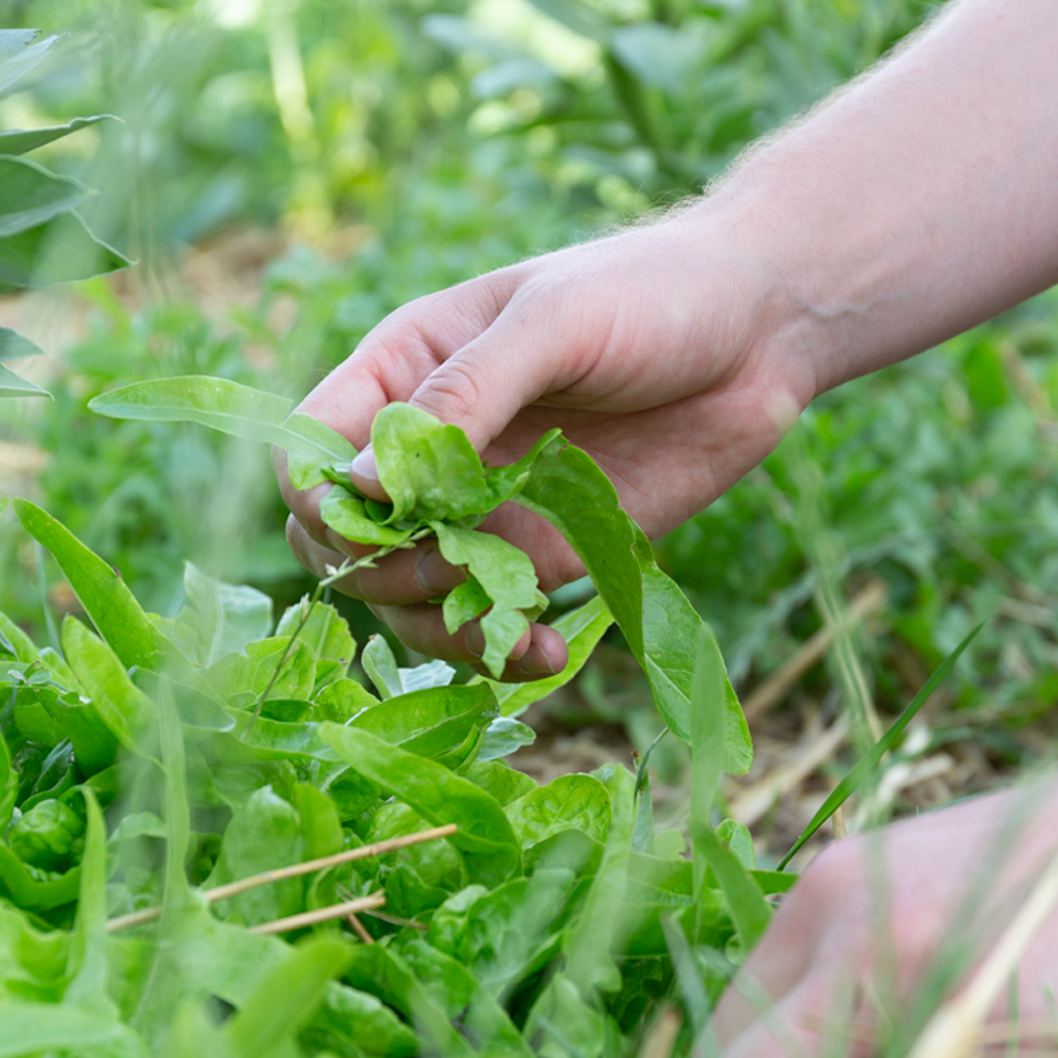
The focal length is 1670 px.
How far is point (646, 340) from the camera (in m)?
0.69
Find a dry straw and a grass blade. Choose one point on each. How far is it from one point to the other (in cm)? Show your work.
Dry straw: at (295, 873), depth ≈ 47.9 cm
Grass blade: at (877, 750), depth ≈ 49.4 cm
Offset in the image plane ≈ 17.3 cm
Depth offset = 49.4 - 47.9 = 1.5 cm
Straight-line distance = sqrt(offset in the image plane^2 + depth offset^2) = sqrt(17.3^2 + 1.5^2) = 17.4 cm
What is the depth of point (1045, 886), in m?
0.43
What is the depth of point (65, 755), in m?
0.53
